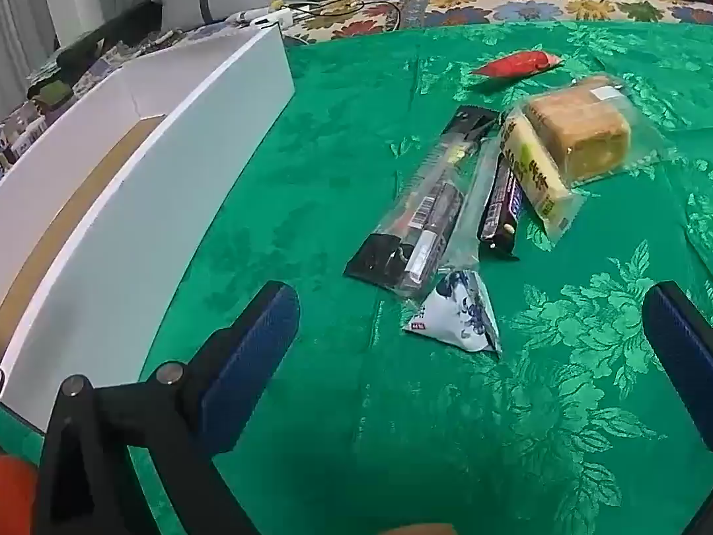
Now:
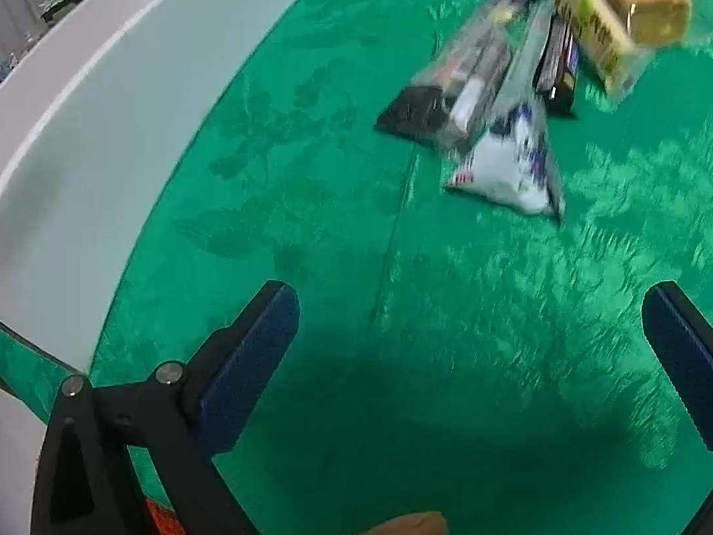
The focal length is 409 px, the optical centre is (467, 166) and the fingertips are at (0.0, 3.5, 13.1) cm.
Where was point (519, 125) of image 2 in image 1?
[457, 288]
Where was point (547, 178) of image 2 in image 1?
[484, 327]
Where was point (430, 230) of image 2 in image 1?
[393, 367]
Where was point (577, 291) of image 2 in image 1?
[513, 414]
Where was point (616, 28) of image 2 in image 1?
[552, 174]
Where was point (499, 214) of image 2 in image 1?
[449, 352]
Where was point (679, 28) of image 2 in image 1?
[619, 154]
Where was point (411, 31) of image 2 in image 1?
[374, 171]
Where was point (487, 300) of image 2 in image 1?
[439, 424]
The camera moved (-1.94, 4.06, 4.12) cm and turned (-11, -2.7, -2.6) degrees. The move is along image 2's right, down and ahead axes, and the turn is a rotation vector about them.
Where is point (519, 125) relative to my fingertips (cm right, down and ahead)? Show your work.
In image 1: (457, 288)
Lens distortion: small
With the camera's turn undone = (457, 288) rotated by (11, 2.7, 2.6) degrees = (473, 206)
Shift in y = 206 − 125 = 81 px
Pixels from centre = 206 − 166 = 40 px
Depth = (focal length × move down − pixels from centre × move ahead) / shift = (409 × 4.06 − 40 × 4.12) / 81 = (1660.54 − 164.8) / 81 = 1495.74 / 81 = 18.5 cm
Right of the camera = (x − centre x) × depth / focal length = (519 − 467) × 18.5 / 409 = 2.4 cm
Down from the camera = (y − centre y) × depth / focal length = (125 − 166) × 18.5 / 409 = -1.9 cm
From the fingertips = (right, down, depth) − fingertips = (2.4, -1.9, 18.5) − (0.0, 3.5, 13.1) = (2.4, -5.4, 5.4) cm
Would the fingertips close on that exact spot? no
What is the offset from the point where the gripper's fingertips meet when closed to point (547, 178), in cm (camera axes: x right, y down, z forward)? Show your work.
In image 1: (484, 327)
Lens distortion: too large to triangulate
Depth ≈ 18.2 cm
Right of the camera = (x − centre x) × depth / focal length = (547 − 467) × 18.2 / 409 = 3.6 cm
Down from the camera = (y − centre y) × depth / focal length = (178 − 166) × 18.2 / 409 = 0.5 cm
From the fingertips = (right, down, depth) − fingertips = (3.6, 0.5, 18.2) − (0.0, 3.5, 13.1) = (3.6, -3.0, 5.1) cm
Would the fingertips close on that exact spot? no
